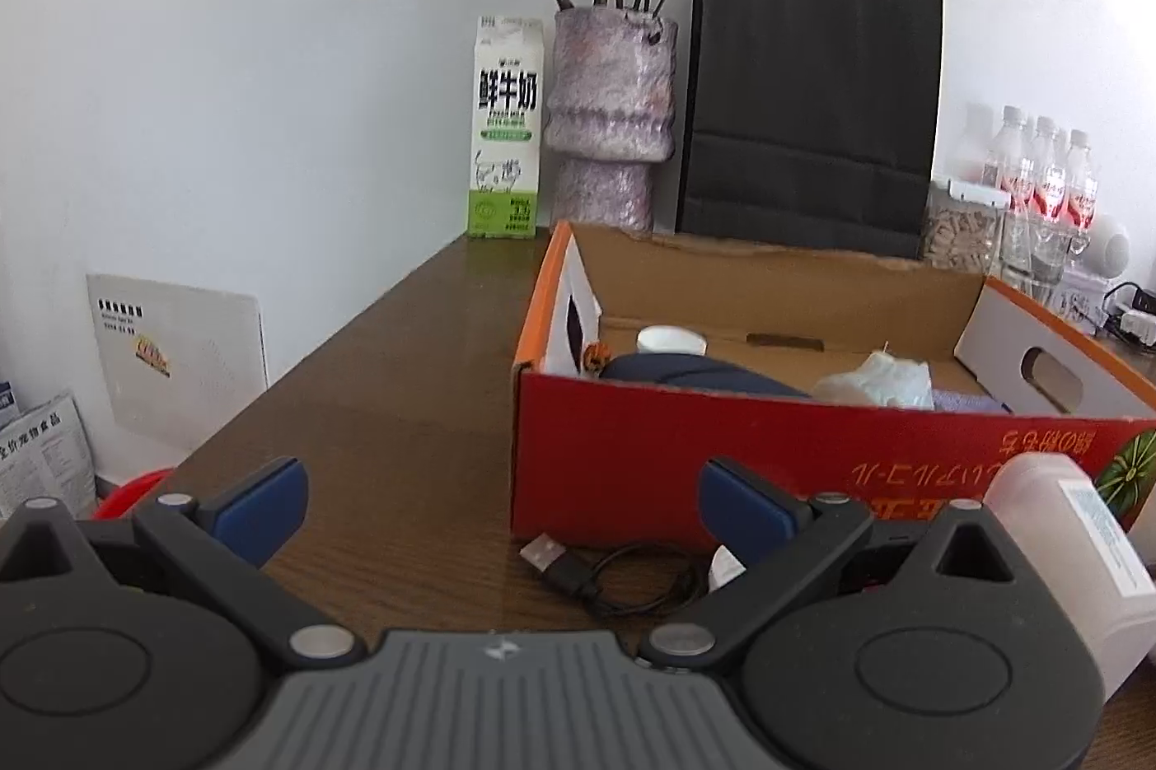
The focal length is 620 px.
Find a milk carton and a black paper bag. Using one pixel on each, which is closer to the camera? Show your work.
Milk carton: at (506, 130), depth ≈ 61.5 cm
Black paper bag: at (809, 105), depth ≈ 52.4 cm
Depths: 52.4 < 61.5
Closer to the camera: black paper bag
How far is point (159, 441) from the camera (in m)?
1.059
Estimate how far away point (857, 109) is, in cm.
50.9
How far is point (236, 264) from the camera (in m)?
0.873
